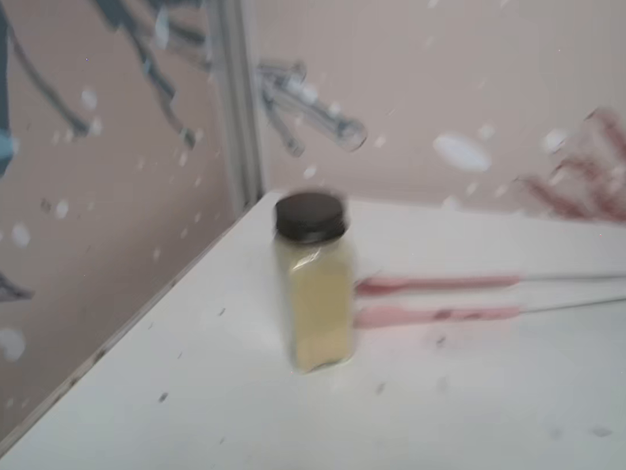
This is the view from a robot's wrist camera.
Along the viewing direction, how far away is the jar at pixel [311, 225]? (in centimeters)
About 21.9 cm.

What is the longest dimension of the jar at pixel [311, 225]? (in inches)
About 4.3 in.

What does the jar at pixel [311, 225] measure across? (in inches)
About 1.7 in.

